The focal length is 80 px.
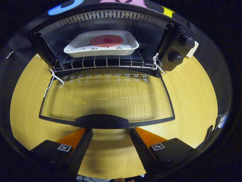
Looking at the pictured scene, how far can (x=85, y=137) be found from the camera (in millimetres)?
95

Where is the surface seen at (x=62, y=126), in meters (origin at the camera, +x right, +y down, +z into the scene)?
(-0.129, 0.091, 0.135)

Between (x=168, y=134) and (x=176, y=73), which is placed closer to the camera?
(x=168, y=134)

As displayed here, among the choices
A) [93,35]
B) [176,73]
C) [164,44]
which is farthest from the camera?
[176,73]

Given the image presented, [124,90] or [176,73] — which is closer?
[124,90]

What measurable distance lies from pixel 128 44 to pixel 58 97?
22.4cm

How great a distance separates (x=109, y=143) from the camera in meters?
0.136

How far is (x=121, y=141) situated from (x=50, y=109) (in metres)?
0.190

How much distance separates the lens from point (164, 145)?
0.205 ft

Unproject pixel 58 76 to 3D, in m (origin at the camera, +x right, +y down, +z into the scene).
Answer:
(-0.160, -0.048, 0.169)

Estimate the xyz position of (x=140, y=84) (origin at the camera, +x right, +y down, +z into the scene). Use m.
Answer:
(0.049, -0.020, 0.206)

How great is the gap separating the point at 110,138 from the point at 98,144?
0.031 metres

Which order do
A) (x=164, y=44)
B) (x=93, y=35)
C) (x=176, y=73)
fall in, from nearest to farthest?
1. (x=164, y=44)
2. (x=93, y=35)
3. (x=176, y=73)

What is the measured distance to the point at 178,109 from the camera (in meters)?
0.189

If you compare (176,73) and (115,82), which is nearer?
(115,82)

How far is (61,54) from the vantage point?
0.492ft

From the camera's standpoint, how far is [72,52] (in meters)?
0.117

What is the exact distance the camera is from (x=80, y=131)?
11.3 cm

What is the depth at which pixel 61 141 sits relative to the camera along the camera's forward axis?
68mm

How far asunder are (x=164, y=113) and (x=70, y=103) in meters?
0.225

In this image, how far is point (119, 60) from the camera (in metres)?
0.161

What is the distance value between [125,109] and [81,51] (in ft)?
0.524

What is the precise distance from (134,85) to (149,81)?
4.7 cm
